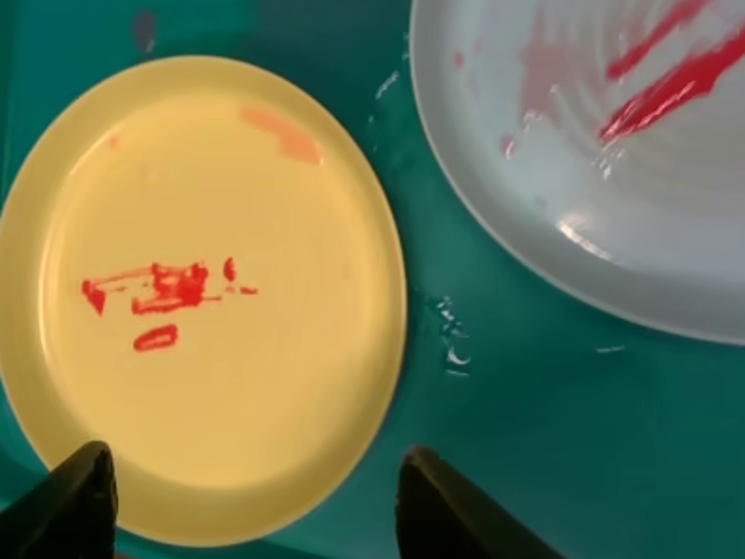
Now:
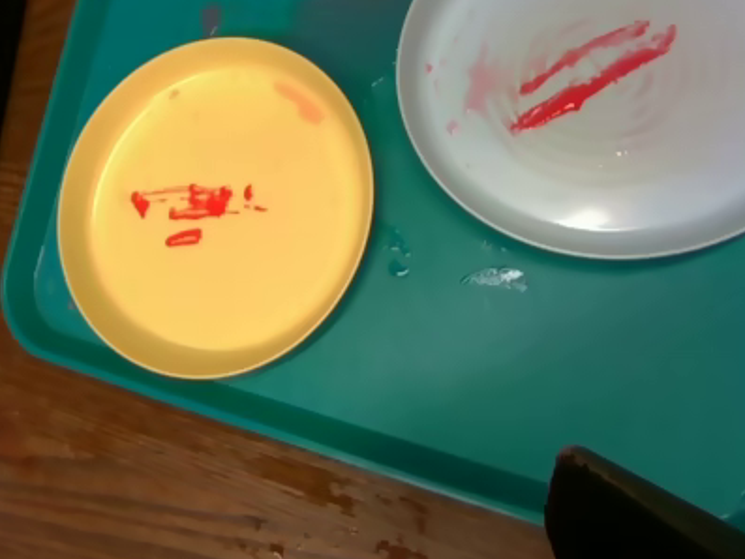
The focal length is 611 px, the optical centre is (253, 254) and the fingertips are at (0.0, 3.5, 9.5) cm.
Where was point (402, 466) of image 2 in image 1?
out of view
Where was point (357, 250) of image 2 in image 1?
[394, 339]
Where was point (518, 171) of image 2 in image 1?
[620, 202]
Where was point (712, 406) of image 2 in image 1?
out of view
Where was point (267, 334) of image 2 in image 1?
[285, 465]
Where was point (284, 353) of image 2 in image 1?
[324, 498]
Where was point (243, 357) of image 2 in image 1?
[258, 503]
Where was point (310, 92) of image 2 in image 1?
[290, 118]
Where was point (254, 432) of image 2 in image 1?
out of view
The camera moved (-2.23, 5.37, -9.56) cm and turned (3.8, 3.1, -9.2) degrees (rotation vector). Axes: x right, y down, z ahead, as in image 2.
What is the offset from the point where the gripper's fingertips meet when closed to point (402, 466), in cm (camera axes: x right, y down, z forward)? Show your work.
In image 1: out of view, so can't triangulate
Depth ≈ 28.1 cm
Right of the camera = (x − centre x) × depth / focal length = (402 − 253) × 28.1 / 611 = 6.9 cm
Down from the camera = (y − centre y) × depth / focal length = (466 − 254) × 28.1 / 611 = 9.7 cm
Offset = (right, down, depth) − fingertips = (6.9, 9.7, 28.1) − (0.0, 3.5, 9.5) = (6.9, 6.2, 18.6) cm
Is that point where the fingertips would close? no
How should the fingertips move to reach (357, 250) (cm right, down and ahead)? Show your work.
In image 1: (394, 339)
Lens distortion: small
Corrected for the turn = (394, 339) rotated by (-3.8, -3.1, 9.2) degrees = (343, 398)
Shift in y = 398 − 250 = 148 px
Pixels from centre = 398 − 254 = 144 px
Depth = (focal length × move down − pixels from centre × move ahead) / shift = (611 × 5.37 − 144 × (-9.56)) / 148 = (3281.07 − (-1376.64)) / 148 = 4657.71 / 148 = 31.5 cm
Right of the camera = (x − centre x) × depth / focal length = (357 − 253) × 31.5 / 611 = 5.4 cm
Down from the camera = (y − centre y) × depth / focal length = (250 − 254) × 31.5 / 611 = -0.2 cm
Offset = (right, down, depth) − fingertips = (5.4, -0.2, 31.5) − (0.0, 3.5, 9.5) = (5.4, -3.7, 22.0) cm
Is that point where the fingertips would close? no
